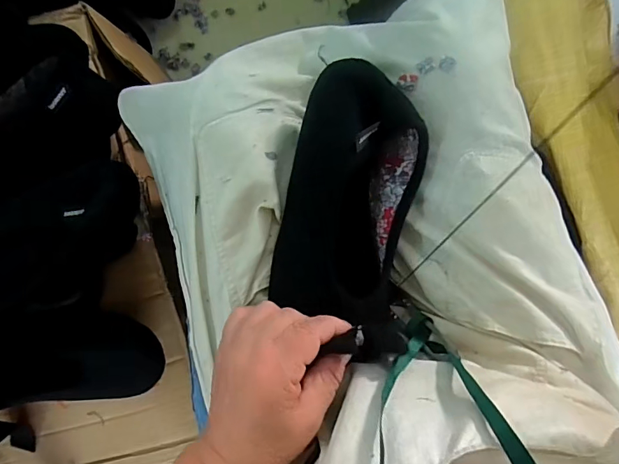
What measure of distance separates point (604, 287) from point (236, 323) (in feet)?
1.667

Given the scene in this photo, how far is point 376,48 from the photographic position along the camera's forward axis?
351 mm

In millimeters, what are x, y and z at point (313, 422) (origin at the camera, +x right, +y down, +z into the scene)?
(2, 124, 286)

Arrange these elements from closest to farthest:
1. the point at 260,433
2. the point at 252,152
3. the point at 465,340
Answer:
the point at 260,433 < the point at 252,152 < the point at 465,340

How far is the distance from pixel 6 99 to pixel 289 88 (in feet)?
0.886

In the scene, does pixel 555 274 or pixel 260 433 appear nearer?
pixel 260 433

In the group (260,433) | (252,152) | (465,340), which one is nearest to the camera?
(260,433)

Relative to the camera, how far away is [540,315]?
0.343m

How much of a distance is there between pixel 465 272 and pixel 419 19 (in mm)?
200

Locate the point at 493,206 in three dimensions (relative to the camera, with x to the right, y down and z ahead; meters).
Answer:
(0.136, -0.019, 0.335)

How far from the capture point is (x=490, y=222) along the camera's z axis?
0.338m

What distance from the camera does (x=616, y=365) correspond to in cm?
39.4

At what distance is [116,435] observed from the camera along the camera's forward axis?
0.522 meters

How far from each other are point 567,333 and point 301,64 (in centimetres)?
31.6

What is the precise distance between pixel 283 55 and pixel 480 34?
164 mm

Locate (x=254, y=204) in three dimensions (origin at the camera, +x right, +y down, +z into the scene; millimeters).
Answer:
(-42, -21, 330)

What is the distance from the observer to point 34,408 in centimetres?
51.3

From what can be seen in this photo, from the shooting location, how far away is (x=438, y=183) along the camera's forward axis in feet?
1.123

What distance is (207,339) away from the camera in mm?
353

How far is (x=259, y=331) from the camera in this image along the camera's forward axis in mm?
292

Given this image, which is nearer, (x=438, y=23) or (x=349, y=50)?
(x=438, y=23)

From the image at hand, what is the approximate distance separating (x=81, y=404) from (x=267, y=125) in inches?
16.50

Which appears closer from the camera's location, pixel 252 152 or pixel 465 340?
pixel 252 152
